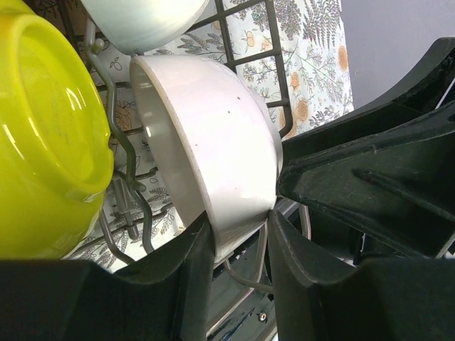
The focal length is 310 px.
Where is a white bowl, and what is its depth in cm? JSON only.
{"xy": [213, 138], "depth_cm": 11.9}
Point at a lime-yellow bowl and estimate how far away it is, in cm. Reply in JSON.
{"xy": [29, 153], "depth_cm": 7.5}
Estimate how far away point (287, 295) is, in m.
0.082
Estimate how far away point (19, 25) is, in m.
0.080
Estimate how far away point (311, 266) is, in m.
0.077
